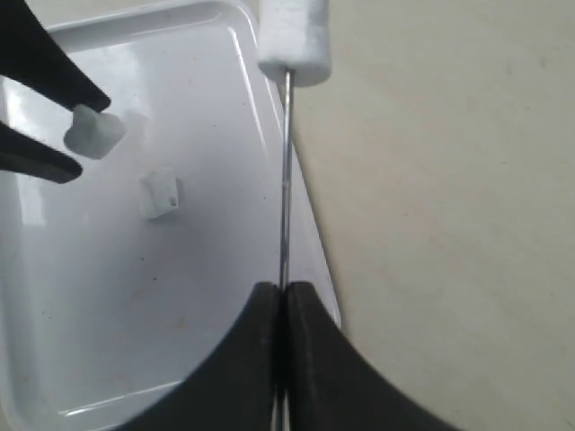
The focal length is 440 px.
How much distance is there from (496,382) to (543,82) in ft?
0.670

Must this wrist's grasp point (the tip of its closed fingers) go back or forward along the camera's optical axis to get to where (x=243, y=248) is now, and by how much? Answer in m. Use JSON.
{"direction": "forward", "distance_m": 0.147}

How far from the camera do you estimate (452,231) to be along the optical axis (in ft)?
0.932

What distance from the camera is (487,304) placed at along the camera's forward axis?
27.5 centimetres

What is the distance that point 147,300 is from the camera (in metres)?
0.258

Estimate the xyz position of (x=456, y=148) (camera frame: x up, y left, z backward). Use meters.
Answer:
(0.033, -0.114, -0.297)

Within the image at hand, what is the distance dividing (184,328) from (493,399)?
186 mm

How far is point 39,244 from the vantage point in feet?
0.851

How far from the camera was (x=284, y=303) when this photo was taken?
0.103 m

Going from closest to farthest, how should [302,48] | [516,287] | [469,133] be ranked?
[302,48] < [516,287] < [469,133]

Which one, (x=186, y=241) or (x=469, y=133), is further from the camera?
(x=469, y=133)

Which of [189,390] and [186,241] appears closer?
[189,390]

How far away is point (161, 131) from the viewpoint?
277 mm

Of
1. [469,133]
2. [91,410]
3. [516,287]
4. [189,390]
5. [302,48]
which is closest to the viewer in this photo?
[189,390]

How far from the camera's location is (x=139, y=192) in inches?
10.45

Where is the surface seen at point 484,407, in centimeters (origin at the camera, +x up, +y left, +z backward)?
(-12.2, -11.6, -26.2)

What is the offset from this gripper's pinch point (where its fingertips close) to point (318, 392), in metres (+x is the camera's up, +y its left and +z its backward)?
(0.002, -0.006, 0.051)

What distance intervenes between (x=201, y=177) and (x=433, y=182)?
0.490 feet

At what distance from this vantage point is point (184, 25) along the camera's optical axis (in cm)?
29.1

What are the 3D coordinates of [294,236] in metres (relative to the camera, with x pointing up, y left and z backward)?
(-0.023, -0.005, -0.270)

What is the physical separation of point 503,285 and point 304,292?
8.48 inches

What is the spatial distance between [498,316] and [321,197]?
0.428ft

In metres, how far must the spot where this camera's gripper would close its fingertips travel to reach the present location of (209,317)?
0.150

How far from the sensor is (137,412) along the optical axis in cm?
24.7

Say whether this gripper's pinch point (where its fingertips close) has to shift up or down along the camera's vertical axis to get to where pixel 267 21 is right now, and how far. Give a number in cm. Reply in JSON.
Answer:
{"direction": "up", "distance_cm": 7.4}

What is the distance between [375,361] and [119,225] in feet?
0.567
